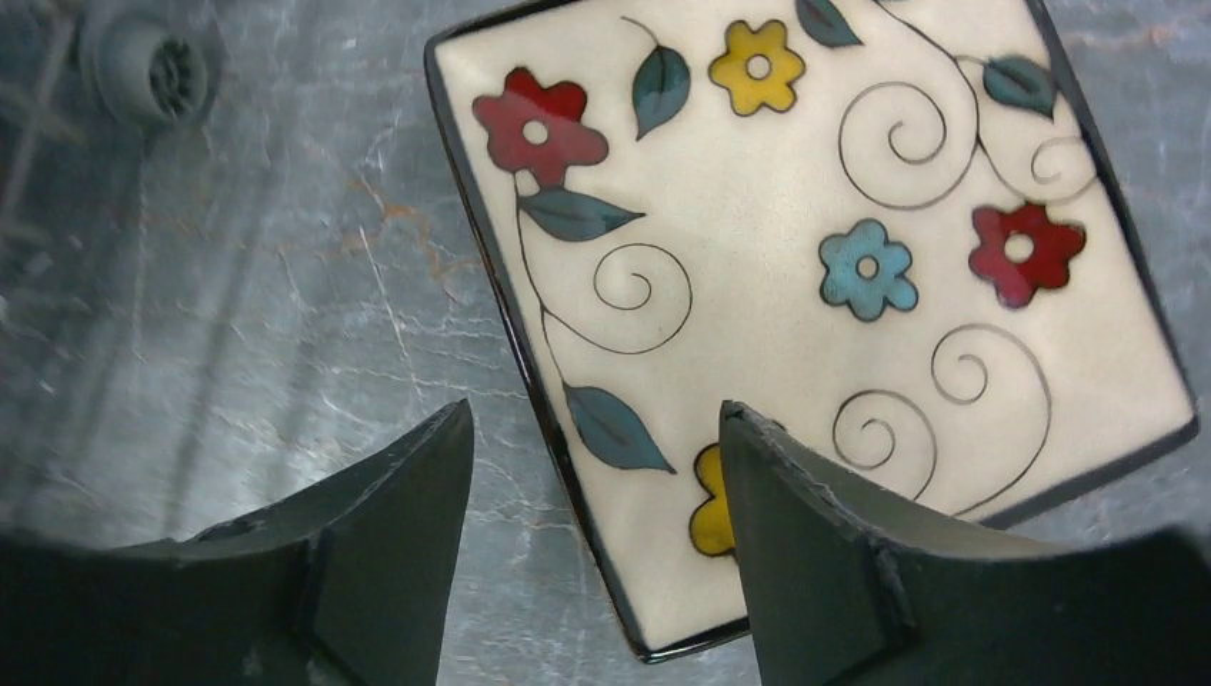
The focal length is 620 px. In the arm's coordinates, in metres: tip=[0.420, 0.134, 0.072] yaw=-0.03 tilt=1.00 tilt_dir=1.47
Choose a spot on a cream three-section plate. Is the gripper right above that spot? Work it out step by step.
Cream three-section plate: pixel (793, 196)
Spot straight below the gripper: (581, 414)
Error right in the picture ≈ 0.073 m
Error up in the picture ≈ 0.074 m
Picture right, in the arm's axes = (cos(yaw), sin(yaw)) = (cos(-0.03), sin(-0.03)) = (1.000, -0.030)
Picture up, in the arm's axes = (-sin(yaw), cos(yaw)) = (0.030, 1.000)
Move = error right × picture right + error up × picture up = 0.073 × (1.000, -0.030) + 0.074 × (0.030, 1.000) = (0.075, 0.072) m
Goal = tip + move = (0.420, 0.134) + (0.075, 0.072) = (0.495, 0.206) m
Distance to move = √(0.075² + 0.072²) = 0.104 m
Lined up (within 0.02 m)? 0.104 ≥ 0.02, so no
